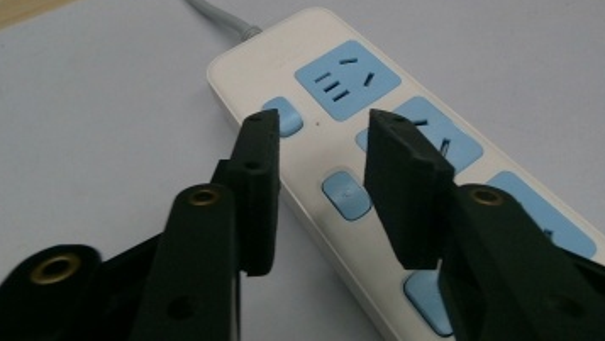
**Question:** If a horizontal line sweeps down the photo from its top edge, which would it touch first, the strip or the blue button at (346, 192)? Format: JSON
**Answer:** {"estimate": "the strip"}

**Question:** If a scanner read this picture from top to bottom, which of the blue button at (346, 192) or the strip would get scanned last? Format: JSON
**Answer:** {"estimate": "the blue button"}

